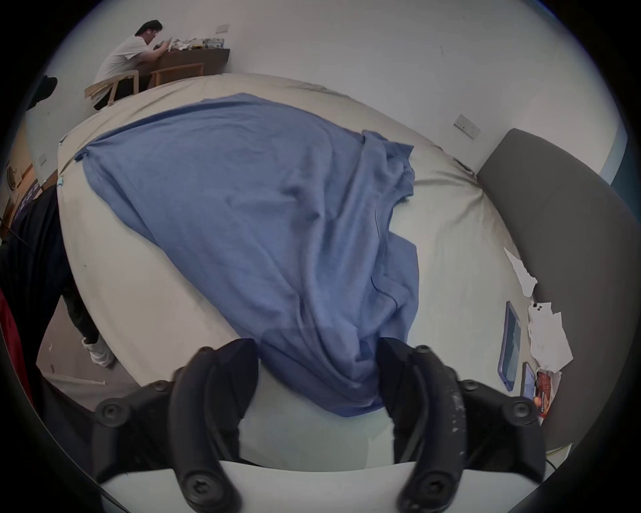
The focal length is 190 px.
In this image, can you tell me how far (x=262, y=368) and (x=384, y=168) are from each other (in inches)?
11.89

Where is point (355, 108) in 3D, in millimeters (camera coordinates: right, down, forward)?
(170, -739, 744)

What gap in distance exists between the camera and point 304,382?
0.105 meters

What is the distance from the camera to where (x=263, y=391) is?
0.101 metres

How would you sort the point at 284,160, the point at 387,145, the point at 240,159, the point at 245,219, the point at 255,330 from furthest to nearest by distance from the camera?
the point at 387,145 → the point at 284,160 → the point at 240,159 → the point at 245,219 → the point at 255,330

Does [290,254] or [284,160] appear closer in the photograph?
[290,254]

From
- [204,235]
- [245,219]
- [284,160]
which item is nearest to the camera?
[204,235]

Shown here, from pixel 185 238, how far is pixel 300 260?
0.101 meters

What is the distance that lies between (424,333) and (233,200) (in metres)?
0.226

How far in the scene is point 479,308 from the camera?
203 mm

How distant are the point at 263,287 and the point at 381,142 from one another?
1.285 feet

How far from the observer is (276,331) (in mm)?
115

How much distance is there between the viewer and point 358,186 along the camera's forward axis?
0.736ft

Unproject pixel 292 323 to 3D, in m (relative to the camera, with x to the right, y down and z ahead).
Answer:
(-0.019, 0.044, 0.118)

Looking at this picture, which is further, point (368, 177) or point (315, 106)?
point (315, 106)

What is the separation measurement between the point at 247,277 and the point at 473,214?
22.40 inches

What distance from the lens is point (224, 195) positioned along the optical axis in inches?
6.63

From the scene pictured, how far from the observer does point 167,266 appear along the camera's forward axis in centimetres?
12.3

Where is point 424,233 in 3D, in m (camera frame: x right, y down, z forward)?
(0.151, -0.034, 0.248)

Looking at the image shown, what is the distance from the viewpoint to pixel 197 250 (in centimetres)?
13.0

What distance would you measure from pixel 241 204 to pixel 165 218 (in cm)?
7.7

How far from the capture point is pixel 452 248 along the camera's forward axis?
25.4 centimetres
